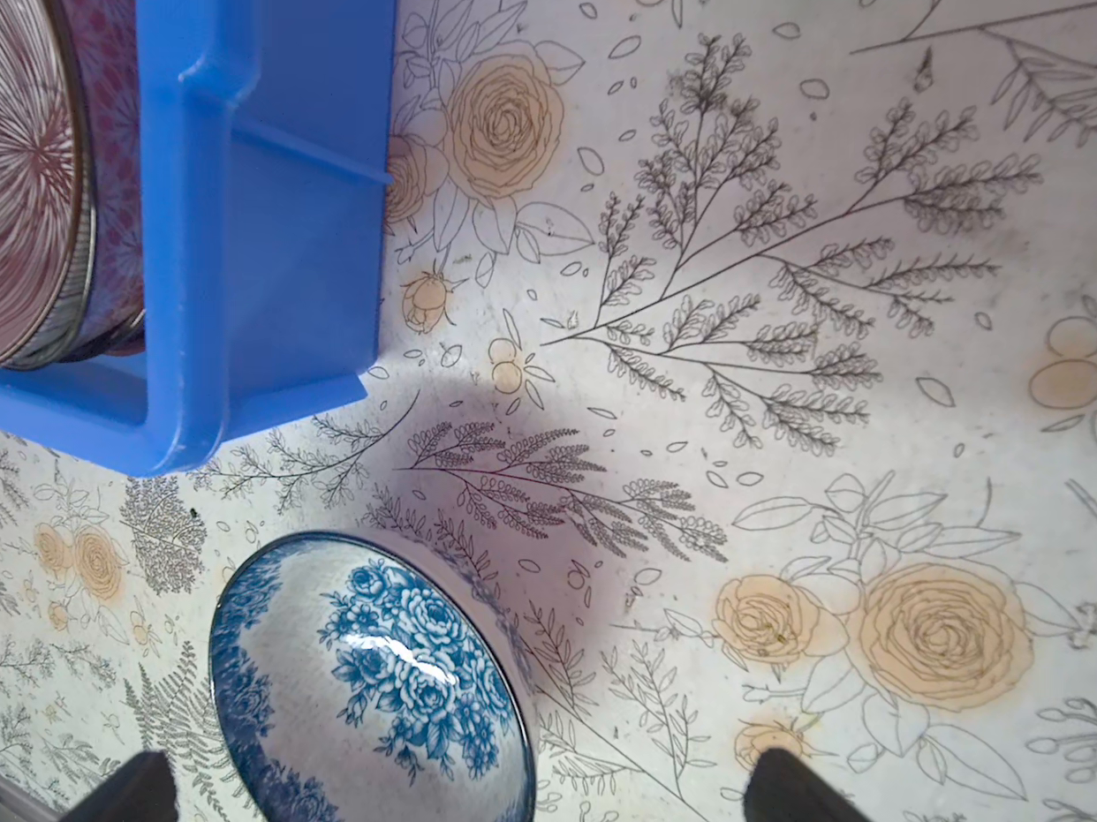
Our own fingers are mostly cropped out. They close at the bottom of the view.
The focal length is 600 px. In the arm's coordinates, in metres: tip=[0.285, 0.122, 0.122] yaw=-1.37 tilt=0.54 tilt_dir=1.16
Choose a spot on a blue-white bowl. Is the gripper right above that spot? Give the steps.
Blue-white bowl: at (374, 713)
Going straight down, the gripper lands at: (605, 559)
Offset right in the picture ≈ -0.083 m
Offset up in the picture ≈ -0.066 m
Picture right, in the arm's axes = (cos(yaw), sin(yaw)) = (cos(-1.37), sin(-1.37)) = (0.199, -0.980)
Picture up, in the arm's axes = (-sin(yaw), cos(yaw)) = (0.980, 0.199)
Move = offset right × picture right + offset up × picture up = -0.083 × (0.199, -0.980) + (-0.066) × (0.980, 0.199) = (-0.081, 0.068) m
New position = tip + move = (0.285, 0.122) + (-0.081, 0.068) = (0.204, 0.190) m
Length of the move = √((-0.081)² + 0.068²) = 0.106 m
Lined up (within 0.02 m)? 0.106 ≥ 0.02, so no
